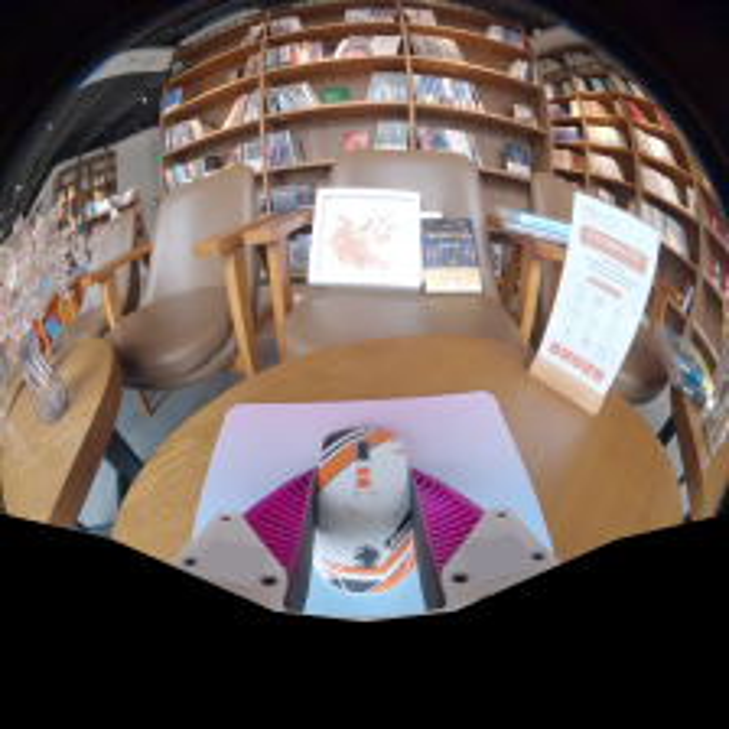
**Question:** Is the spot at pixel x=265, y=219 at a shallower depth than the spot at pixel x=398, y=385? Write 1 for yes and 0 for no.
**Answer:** 0

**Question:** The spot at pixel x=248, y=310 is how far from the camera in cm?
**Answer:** Around 66.1 cm.

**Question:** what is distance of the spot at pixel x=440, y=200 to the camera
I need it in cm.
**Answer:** It's 70.2 cm away.

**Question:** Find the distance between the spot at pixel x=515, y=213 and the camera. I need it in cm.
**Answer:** Looks like 46.5 cm.

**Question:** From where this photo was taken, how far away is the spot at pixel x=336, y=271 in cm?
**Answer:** It's roughly 71.8 cm from the lens.

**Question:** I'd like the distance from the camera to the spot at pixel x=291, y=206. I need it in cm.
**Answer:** About 149.3 cm from the camera.

